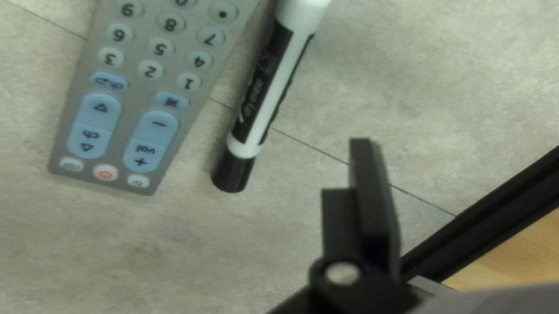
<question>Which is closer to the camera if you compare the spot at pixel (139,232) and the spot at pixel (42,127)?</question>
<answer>Looks like the spot at pixel (42,127).</answer>
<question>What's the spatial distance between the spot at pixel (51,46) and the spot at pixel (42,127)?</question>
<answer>Estimated: 4.8 centimetres.</answer>
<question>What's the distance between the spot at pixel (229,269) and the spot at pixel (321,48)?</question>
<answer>My estimate is 17.6 centimetres.</answer>
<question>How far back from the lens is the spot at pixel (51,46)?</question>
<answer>25.1 centimetres.</answer>
